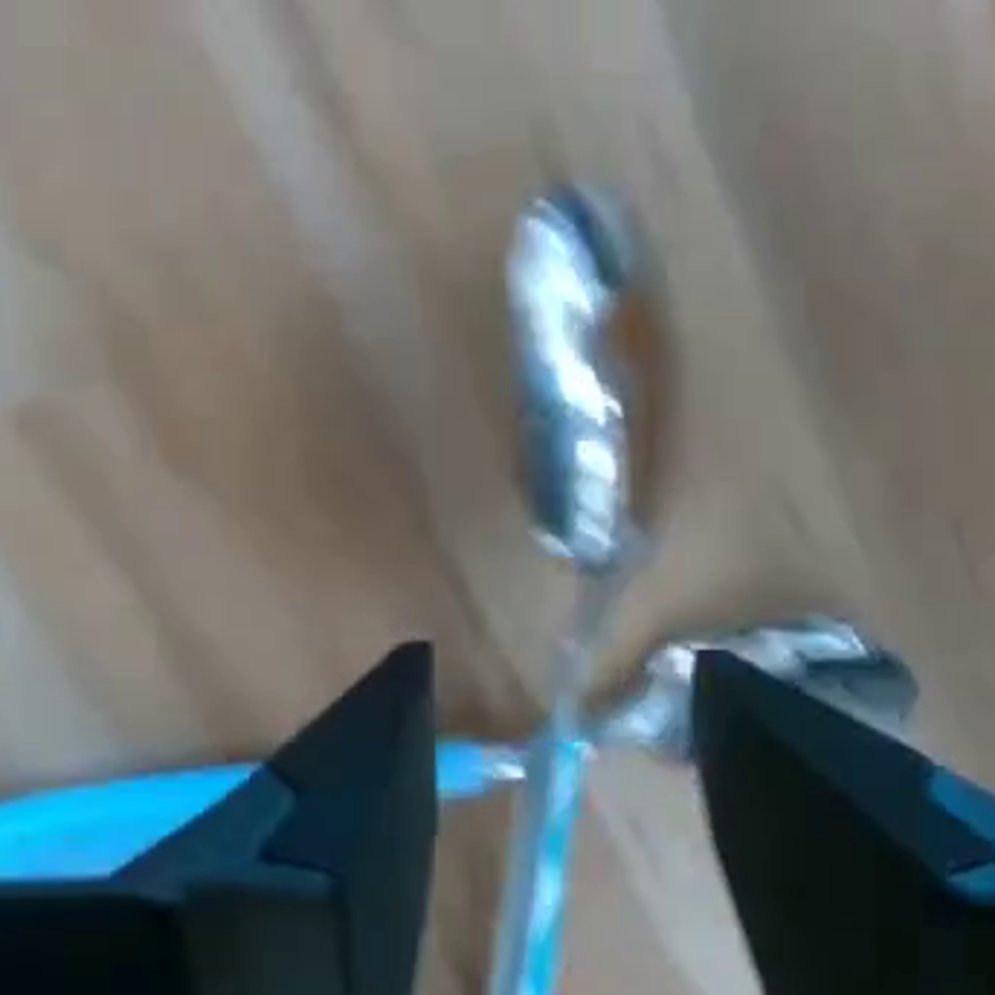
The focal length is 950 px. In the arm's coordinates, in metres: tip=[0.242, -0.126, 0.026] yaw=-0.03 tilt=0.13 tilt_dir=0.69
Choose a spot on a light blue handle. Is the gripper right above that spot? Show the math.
Light blue handle: pixel (76, 822)
Going straight down, the gripper lands at: (546, 577)
Offset right in the image ≈ -0.073 m
Offset up in the image ≈ -0.036 m
Image right, in the arm's axes = (cos(yaw), sin(yaw)) = (cos(-0.03), sin(-0.03)) = (1.000, -0.030)
Image up, in the arm's axes = (-sin(yaw), cos(yaw)) = (0.030, 1.000)
Move = offset right × image right + offset up × image up = -0.073 × (1.000, -0.030) + (-0.036) × (0.030, 1.000) = (-0.074, -0.034) m
Goal = tip + move = (0.242, -0.126) + (-0.074, -0.034) = (0.168, -0.160) m
Distance to move = √((-0.074)² + (-0.034)²) = 0.081 m
Lined up (within 0.02 m)? 0.081 ≥ 0.02, so no
